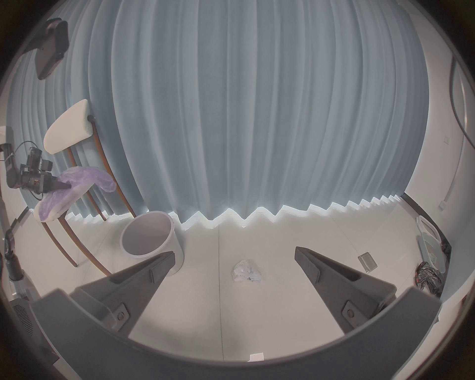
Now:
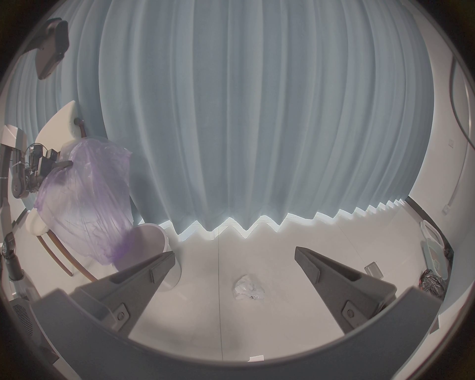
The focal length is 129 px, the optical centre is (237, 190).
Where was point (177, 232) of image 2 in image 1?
[181, 221]
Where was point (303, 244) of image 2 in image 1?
[297, 233]
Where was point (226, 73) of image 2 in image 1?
[226, 79]
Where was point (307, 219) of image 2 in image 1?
[301, 210]
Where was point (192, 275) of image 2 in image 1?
[194, 260]
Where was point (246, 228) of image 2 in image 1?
[244, 218]
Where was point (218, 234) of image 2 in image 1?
[219, 223]
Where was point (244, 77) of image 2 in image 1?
[241, 82]
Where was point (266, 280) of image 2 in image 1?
[263, 264]
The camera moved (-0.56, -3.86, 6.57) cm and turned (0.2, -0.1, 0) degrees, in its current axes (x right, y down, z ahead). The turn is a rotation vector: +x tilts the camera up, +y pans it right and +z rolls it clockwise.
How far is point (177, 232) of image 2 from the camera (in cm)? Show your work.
In image 1: (181, 221)
Lens distortion: too large to triangulate
Depth ≈ 63.8 cm
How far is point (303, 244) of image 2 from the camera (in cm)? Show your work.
In image 1: (297, 233)
Lens distortion: too large to triangulate
Depth ≈ 63.2 cm
